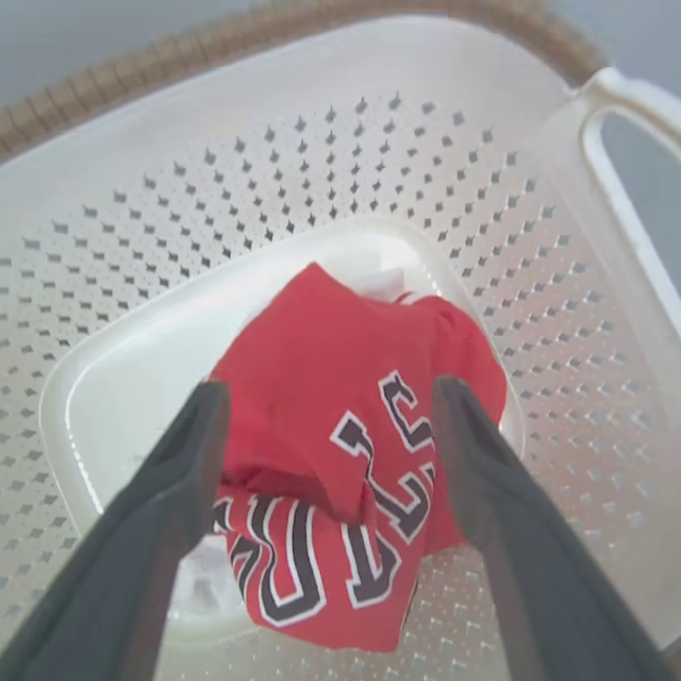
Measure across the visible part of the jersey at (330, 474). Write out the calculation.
Real span ~ 13.9 cm
Edges: (281, 630), (386, 301)
Span in pixels = sqrt((386 - 281)**2 + (630 - 301)**2) = 345 px
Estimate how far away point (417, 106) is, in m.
0.205
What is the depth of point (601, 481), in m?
0.225
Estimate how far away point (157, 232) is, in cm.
23.8
